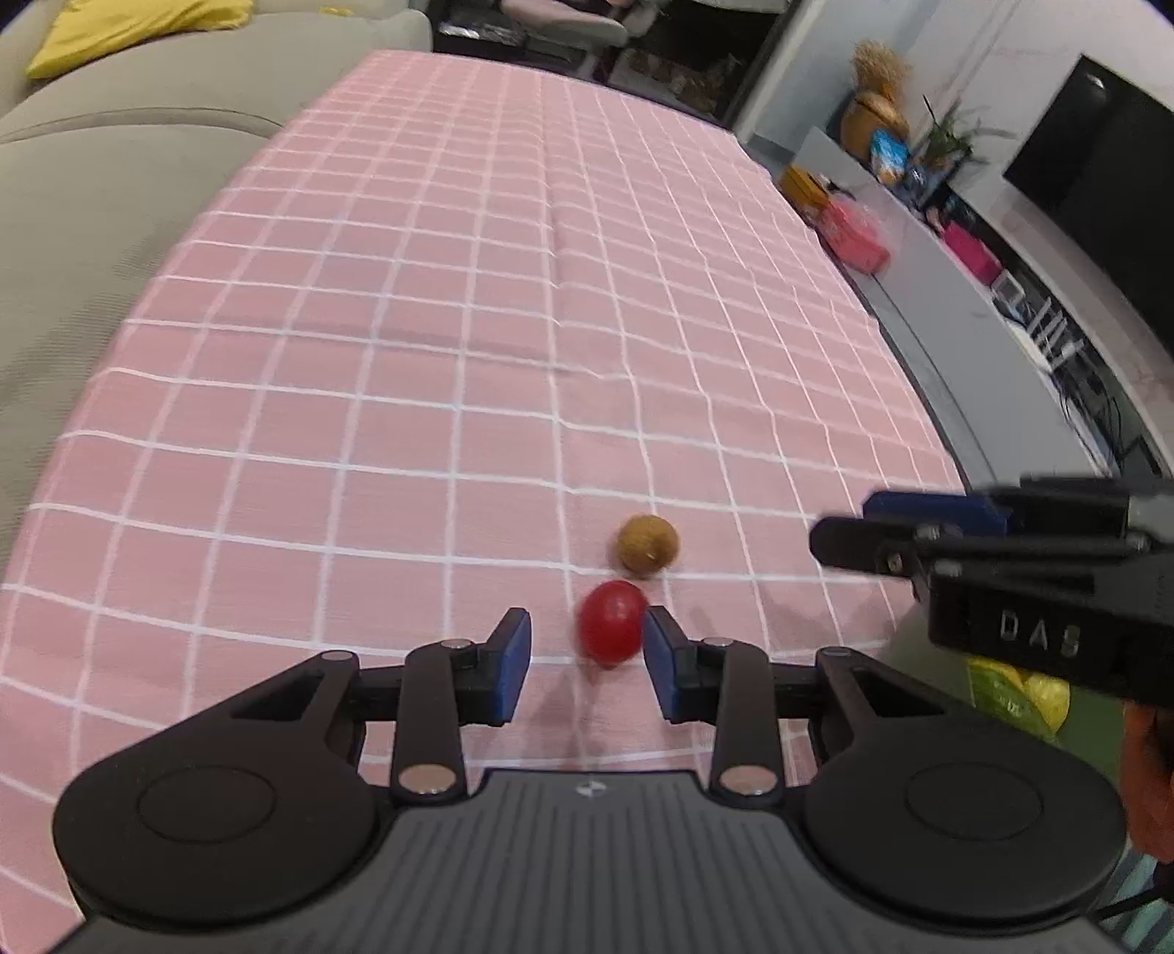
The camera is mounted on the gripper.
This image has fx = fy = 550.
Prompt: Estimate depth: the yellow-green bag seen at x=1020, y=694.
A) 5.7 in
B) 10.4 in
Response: A

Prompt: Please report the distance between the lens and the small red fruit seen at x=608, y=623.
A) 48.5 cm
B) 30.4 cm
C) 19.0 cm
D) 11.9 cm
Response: C

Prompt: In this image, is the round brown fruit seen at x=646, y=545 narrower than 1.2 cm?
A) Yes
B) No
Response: B

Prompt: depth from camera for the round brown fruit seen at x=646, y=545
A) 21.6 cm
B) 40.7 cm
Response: A

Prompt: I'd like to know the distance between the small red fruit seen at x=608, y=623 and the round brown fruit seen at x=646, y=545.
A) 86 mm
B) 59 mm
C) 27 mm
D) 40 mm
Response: D

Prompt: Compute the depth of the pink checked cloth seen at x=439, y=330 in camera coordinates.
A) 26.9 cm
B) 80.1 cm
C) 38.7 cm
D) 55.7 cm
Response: A

